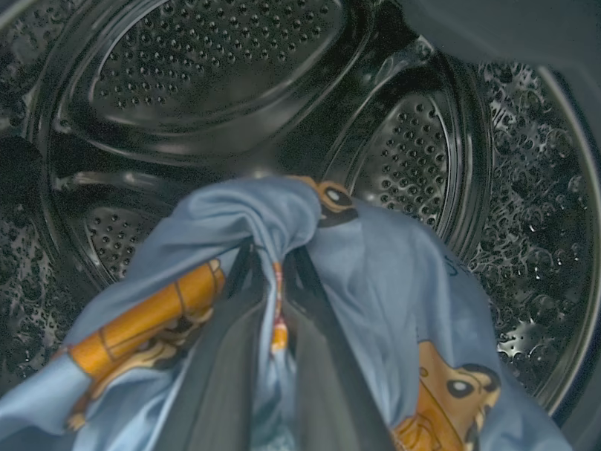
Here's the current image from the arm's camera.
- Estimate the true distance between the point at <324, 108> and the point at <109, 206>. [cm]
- 26.6 centimetres
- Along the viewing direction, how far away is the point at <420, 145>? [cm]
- 41.2 centimetres
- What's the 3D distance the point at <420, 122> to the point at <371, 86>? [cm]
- 6.9 centimetres
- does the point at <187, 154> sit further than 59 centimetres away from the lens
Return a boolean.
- false
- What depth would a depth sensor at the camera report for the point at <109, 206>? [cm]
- 40.6 centimetres
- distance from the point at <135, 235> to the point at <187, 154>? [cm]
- 11.2 centimetres
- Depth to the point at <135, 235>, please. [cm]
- 41.4 centimetres
